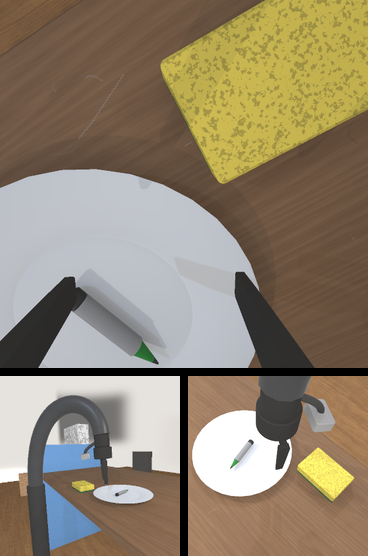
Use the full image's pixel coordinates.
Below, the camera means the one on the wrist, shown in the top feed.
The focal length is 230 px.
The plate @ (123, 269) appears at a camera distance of 16.9 centimetres.
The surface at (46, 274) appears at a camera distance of 16.8 centimetres.
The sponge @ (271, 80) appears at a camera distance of 11.6 centimetres.
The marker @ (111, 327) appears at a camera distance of 16.6 centimetres.
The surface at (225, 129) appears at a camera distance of 12.1 centimetres.
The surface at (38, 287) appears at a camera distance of 17.0 centimetres.
